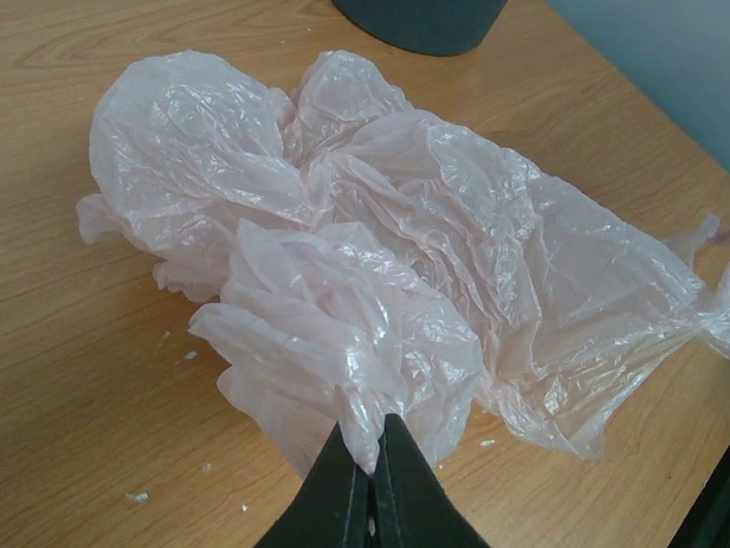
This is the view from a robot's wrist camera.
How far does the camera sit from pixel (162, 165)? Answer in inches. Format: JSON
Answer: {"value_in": 7.2}
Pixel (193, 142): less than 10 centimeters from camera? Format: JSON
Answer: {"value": false}
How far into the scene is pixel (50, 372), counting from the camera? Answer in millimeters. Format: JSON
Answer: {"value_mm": 233}
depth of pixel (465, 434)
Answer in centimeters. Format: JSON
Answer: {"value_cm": 28.0}
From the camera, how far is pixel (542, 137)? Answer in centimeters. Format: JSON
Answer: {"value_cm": 45.2}
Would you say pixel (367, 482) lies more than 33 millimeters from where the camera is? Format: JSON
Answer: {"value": true}
